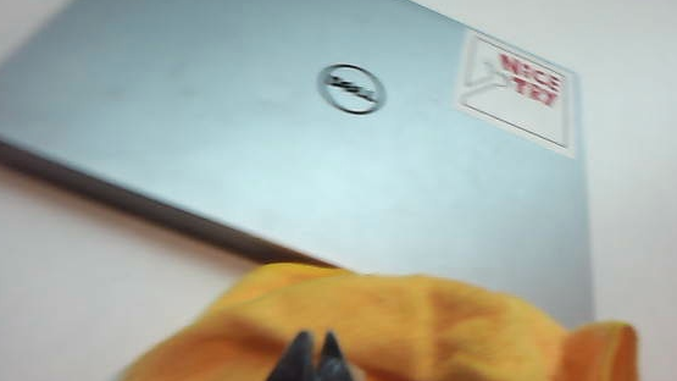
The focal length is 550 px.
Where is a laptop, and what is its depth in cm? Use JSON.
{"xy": [233, 90], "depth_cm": 30.0}
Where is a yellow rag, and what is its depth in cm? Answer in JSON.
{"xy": [448, 351], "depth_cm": 19.7}
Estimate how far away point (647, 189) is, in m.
0.399
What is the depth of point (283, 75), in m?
0.320
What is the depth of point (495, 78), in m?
0.387
